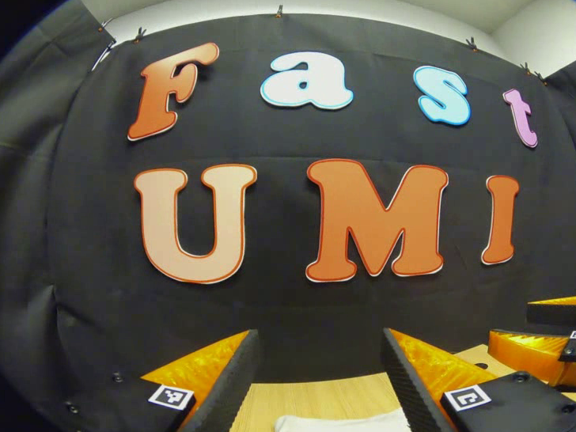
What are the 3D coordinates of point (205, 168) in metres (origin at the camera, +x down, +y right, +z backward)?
(-0.120, -0.188, -0.542)

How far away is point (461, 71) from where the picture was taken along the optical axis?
0.49 metres

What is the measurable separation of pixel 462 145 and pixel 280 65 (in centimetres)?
51.0

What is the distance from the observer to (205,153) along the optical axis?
0.54 metres

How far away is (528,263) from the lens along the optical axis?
459 mm

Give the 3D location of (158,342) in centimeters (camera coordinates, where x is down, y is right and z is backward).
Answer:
(37.0, -35.7, -53.1)

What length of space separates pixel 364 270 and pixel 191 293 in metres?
0.41

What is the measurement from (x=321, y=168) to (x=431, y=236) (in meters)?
0.30

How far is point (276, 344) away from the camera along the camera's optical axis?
54.9cm

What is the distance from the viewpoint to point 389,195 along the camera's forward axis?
20.36 inches

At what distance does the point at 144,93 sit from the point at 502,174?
101.0 centimetres

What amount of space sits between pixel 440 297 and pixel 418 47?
793 mm

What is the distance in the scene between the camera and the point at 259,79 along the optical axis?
54.1 cm

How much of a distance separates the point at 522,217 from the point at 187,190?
0.86 meters

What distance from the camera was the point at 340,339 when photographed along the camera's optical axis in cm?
53.4

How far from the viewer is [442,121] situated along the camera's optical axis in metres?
0.50

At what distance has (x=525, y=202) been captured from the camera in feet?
1.52

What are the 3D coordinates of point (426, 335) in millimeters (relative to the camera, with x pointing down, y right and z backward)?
(350, 343, -507)
